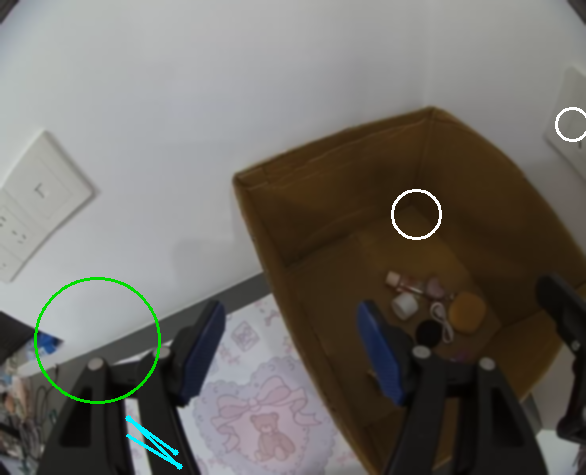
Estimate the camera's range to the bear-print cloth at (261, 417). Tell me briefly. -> The estimated depth of the bear-print cloth at (261, 417) from the camera is 11.4 in.
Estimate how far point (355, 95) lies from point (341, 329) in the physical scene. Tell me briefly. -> The 3D distance between point (341, 329) and point (355, 95) comes to 12.0 in.
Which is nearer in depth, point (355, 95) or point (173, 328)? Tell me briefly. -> In the comparison between point (355, 95) and point (173, 328), the closer to the camera is point (355, 95).
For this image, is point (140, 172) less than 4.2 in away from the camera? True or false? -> false
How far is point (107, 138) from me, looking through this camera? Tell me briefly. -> The camera is separated from point (107, 138) by 5.9 in.
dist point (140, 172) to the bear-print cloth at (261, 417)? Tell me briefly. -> A straight line from point (140, 172) to the bear-print cloth at (261, 417) would be 14.2 in long.
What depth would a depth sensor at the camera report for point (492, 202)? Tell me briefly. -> Along the camera's viewing axis, point (492, 202) is 8.7 in out.
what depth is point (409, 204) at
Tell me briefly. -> Looking through the camera, point (409, 204) is about 16.0 in away.
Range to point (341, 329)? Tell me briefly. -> Measured from the camera, point (341, 329) is 13.0 in away.
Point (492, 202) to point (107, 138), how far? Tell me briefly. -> The estimated distance from point (107, 138) to point (492, 202) is 16.2 in.
